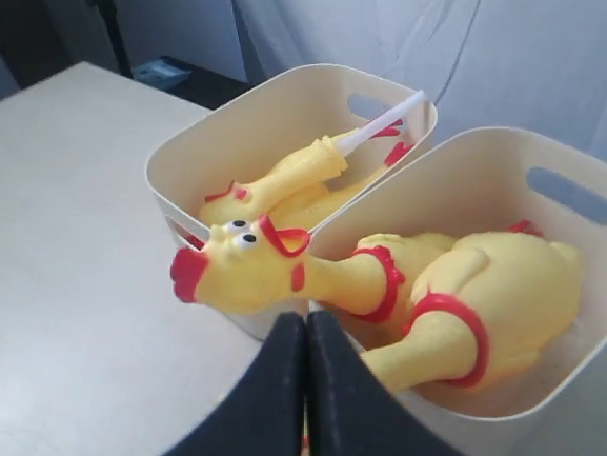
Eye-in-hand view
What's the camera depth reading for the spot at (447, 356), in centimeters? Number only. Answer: 27.9
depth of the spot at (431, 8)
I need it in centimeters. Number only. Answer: 62.0
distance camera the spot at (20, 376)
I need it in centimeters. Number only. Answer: 46.2
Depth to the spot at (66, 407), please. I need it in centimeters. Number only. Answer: 43.9
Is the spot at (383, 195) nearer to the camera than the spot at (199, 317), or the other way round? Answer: spot at (383, 195)
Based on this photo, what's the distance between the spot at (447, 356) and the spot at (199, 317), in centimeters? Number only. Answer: 27.8
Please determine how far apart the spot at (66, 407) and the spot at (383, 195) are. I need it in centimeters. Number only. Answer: 31.3
